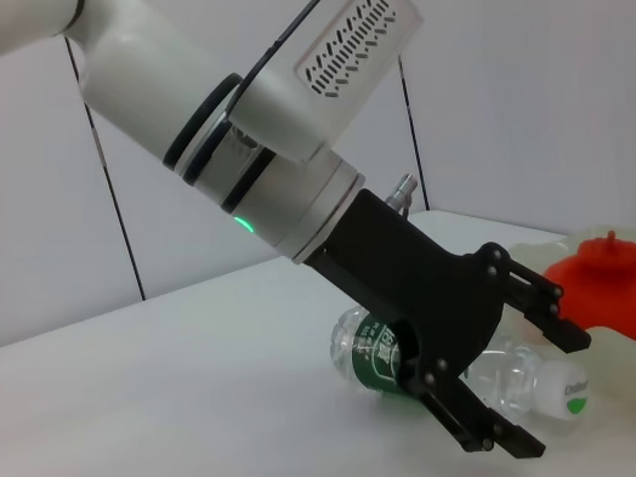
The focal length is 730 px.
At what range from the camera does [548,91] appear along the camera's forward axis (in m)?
0.75

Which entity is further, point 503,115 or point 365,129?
point 365,129

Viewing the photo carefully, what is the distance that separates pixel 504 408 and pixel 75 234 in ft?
1.98

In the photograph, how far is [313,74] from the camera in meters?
0.30

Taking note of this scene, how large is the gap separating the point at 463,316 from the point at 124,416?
0.34 metres

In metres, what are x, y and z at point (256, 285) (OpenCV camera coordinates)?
(-0.072, 0.056, 0.862)

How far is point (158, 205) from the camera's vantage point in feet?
2.95

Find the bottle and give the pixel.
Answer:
[472,375]

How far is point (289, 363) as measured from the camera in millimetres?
622

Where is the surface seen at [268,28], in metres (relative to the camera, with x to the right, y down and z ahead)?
(-0.060, -0.259, 0.903)

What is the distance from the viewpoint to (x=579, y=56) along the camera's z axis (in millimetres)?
694

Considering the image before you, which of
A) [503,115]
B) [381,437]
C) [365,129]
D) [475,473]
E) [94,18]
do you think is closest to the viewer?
[94,18]

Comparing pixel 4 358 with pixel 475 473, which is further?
pixel 4 358

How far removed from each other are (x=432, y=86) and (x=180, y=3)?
0.32 meters

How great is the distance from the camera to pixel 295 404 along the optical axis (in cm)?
54.8

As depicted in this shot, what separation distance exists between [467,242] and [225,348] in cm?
31.6

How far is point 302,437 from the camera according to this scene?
49.9 cm

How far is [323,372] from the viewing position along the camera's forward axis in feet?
1.94
